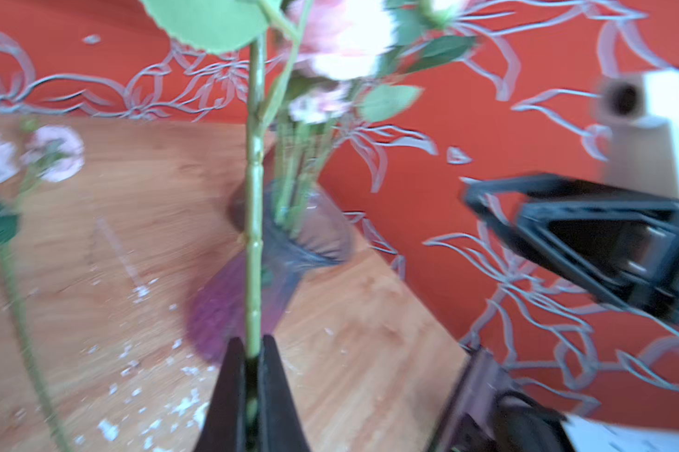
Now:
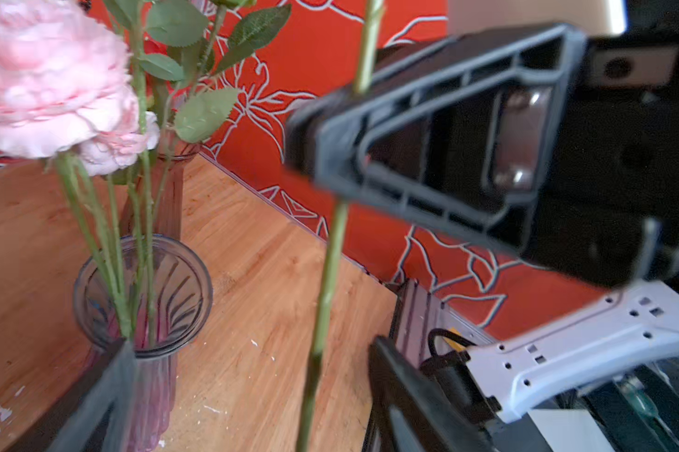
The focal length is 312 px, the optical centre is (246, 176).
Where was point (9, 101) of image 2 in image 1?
[337, 40]
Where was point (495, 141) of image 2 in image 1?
moved
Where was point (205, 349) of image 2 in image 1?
[287, 317]
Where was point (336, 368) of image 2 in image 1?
[400, 387]
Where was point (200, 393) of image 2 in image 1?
[280, 348]
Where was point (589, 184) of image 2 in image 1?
moved
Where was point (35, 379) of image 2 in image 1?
[163, 277]
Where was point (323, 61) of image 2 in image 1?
[445, 108]
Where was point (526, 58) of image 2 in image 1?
moved
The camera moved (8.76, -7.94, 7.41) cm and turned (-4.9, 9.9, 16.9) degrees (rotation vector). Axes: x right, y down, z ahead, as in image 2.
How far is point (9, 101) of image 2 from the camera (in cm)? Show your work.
Match in image 1: (337, 40)
Lens distortion: small, but non-square pixels can throw off triangulation
Depth: about 12.0 cm
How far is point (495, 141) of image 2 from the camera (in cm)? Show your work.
Match in image 1: it moved, so can't triangulate
Depth: about 9.7 cm
